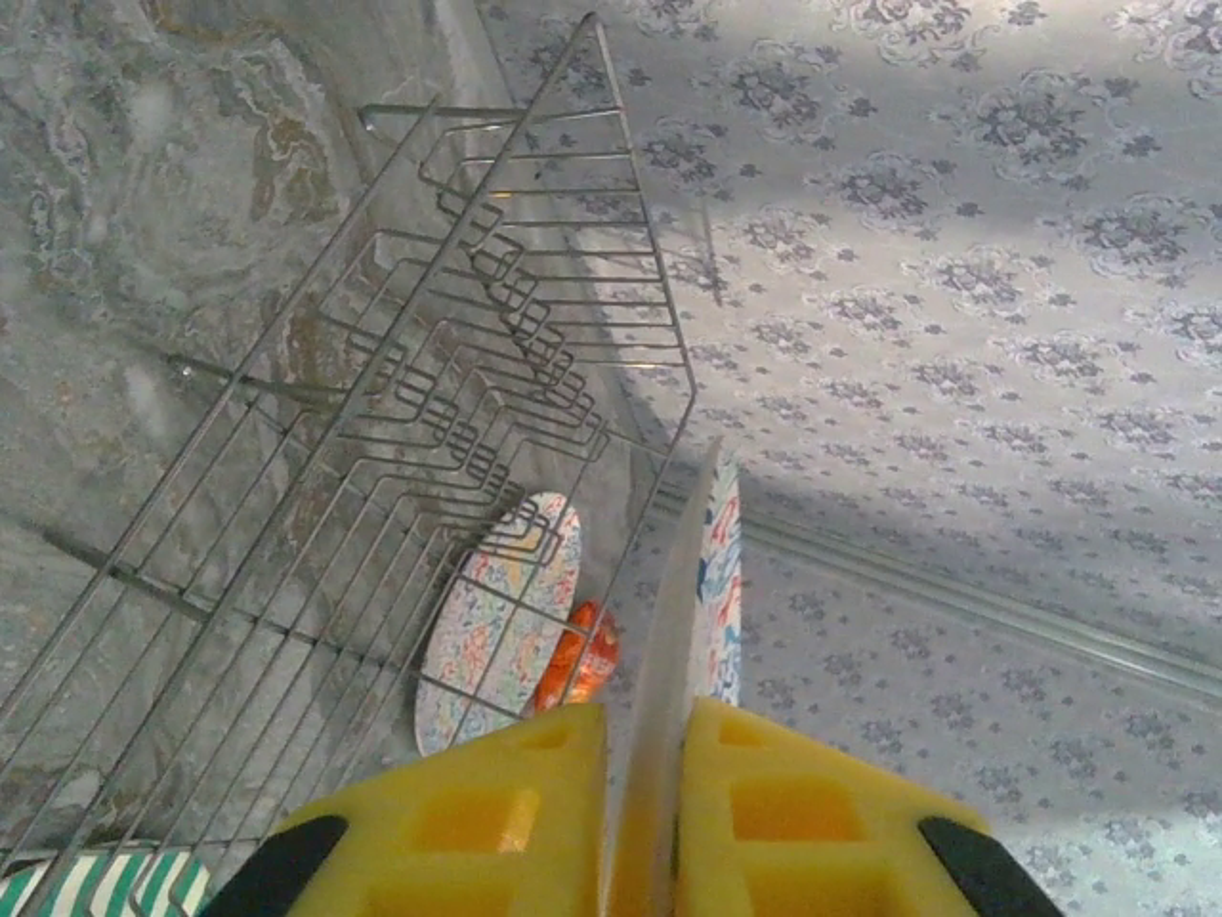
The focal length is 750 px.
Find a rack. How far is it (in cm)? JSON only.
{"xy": [205, 688], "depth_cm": 37.9}
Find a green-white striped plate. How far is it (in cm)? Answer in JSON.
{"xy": [128, 883], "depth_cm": 36.8}
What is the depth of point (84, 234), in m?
0.264
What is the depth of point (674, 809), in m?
0.067
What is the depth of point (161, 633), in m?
0.345
